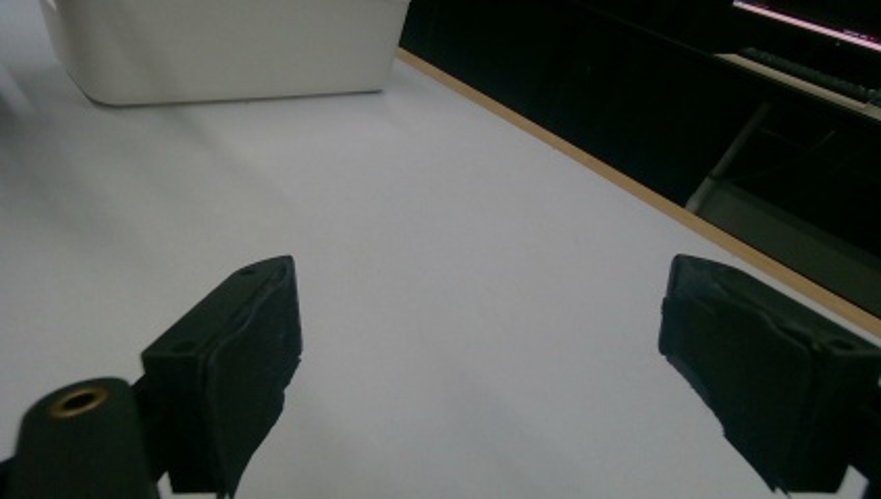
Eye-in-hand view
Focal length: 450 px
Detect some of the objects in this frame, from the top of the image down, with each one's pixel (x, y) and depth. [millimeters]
1. white plastic bin: [121, 53]; 291 mm
2. black keyboard: [852, 90]; 1141 mm

